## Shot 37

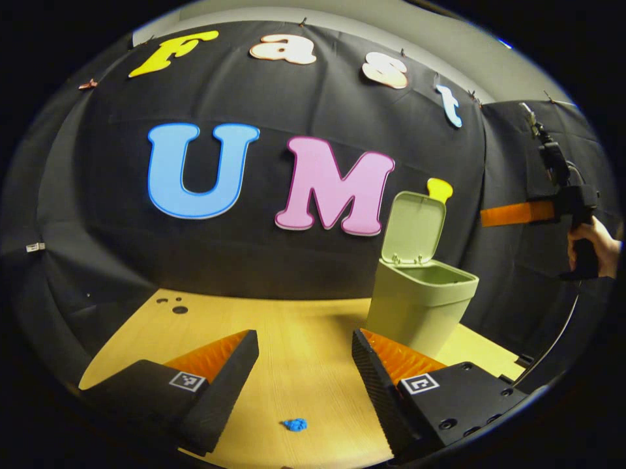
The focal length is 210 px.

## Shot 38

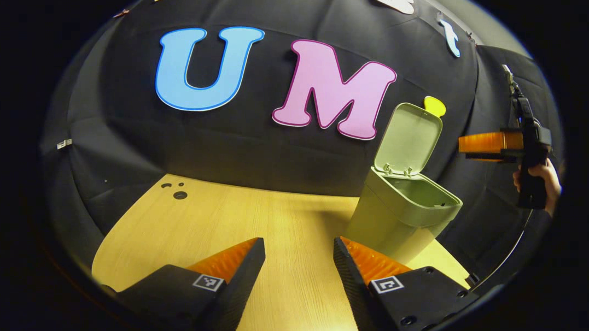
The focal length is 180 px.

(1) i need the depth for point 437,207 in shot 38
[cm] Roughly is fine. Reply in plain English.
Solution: The range from the camera to point 437,207 in shot 38 is 23 centimeters.
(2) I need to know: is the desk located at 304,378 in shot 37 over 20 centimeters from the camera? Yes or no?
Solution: yes
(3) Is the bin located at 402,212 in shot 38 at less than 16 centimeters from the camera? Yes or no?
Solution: no
